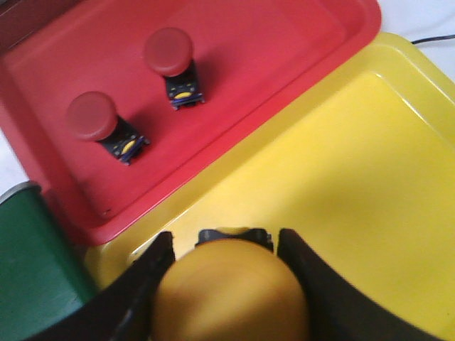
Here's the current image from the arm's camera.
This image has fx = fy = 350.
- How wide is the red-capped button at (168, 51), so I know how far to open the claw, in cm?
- 3.6 centimeters
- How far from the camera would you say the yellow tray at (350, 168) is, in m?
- 0.303 meters
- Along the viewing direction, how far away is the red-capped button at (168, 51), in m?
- 0.267 meters
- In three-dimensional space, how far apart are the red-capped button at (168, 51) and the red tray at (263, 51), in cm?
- 11.1 centimeters
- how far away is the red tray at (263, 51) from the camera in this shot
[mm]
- 340 millimeters
